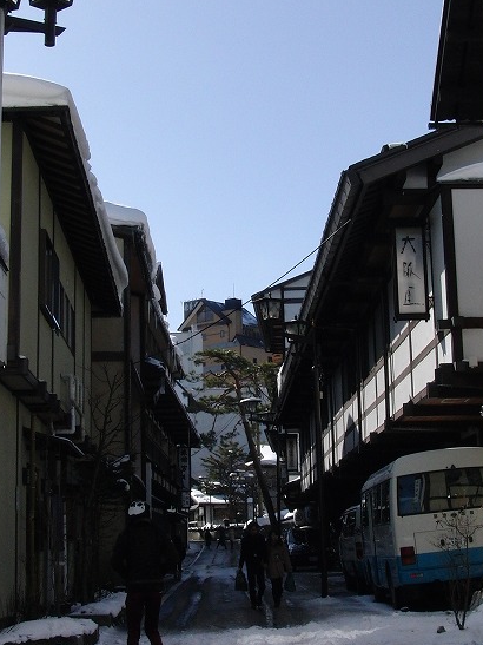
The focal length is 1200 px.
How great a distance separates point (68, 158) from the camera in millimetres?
20103

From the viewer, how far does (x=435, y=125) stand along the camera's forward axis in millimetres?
16703

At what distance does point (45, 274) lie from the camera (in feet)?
67.6

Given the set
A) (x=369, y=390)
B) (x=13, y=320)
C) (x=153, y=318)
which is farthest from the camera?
(x=153, y=318)

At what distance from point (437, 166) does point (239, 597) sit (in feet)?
35.9

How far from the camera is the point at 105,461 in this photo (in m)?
26.0

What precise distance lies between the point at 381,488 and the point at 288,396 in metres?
22.8

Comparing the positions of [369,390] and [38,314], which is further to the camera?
[369,390]

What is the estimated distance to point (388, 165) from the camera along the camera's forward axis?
21578 millimetres

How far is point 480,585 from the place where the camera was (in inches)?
801

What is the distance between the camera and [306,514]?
61069 millimetres

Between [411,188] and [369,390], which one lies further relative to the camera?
[369,390]

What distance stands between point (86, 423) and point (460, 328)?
11340 mm

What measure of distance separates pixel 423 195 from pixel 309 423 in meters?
28.9

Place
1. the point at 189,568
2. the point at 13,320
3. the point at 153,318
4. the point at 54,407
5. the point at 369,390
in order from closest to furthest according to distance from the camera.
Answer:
1. the point at 13,320
2. the point at 54,407
3. the point at 369,390
4. the point at 153,318
5. the point at 189,568

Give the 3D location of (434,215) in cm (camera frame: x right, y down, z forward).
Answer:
(345, -192, 2141)

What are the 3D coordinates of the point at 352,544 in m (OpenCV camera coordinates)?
(2.57, 5.10, 27.81)

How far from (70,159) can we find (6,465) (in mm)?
5309

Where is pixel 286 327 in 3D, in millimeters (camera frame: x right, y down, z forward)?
(1191, 119, 31536)

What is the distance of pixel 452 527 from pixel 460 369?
253cm

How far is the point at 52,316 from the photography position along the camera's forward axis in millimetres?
21336

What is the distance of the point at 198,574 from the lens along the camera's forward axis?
4249 cm
